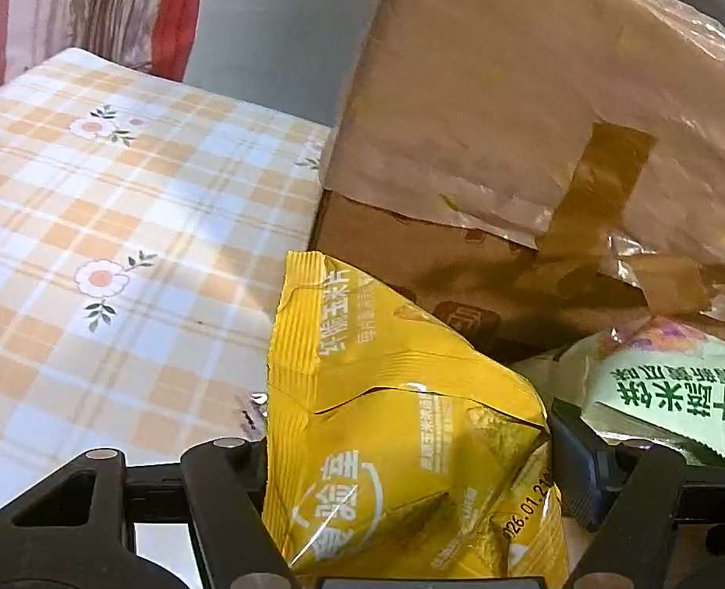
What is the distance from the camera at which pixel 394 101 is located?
0.215m

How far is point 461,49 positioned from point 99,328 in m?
0.210

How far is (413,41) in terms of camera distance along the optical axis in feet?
0.654

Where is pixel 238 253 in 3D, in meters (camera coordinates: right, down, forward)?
(-0.074, -0.024, 0.341)

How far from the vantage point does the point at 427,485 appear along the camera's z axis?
0.114 m

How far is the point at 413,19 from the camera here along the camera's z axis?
0.194m

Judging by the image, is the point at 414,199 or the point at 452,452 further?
the point at 414,199

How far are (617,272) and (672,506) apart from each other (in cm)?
19.4

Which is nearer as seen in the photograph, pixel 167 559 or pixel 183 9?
pixel 167 559

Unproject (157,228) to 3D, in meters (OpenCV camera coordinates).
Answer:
(-0.125, -0.039, 0.339)

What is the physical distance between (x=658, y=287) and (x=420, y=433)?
18.6 cm

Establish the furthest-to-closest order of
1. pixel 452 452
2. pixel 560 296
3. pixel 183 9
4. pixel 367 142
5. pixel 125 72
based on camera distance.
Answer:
1. pixel 183 9
2. pixel 125 72
3. pixel 560 296
4. pixel 367 142
5. pixel 452 452

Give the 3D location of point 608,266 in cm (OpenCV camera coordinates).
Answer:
(11.1, -1.2, 24.9)

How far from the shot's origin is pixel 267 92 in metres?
1.276

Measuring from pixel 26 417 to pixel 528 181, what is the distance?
0.238 meters

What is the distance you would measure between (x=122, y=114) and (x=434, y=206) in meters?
0.314

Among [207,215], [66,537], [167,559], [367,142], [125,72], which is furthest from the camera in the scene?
[125,72]

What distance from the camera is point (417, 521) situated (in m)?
0.114

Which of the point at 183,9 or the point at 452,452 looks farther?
the point at 183,9

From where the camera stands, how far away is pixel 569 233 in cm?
24.3

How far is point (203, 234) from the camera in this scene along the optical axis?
1.139 ft

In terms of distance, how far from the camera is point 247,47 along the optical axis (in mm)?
1163

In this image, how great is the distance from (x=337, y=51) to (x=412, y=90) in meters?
1.221
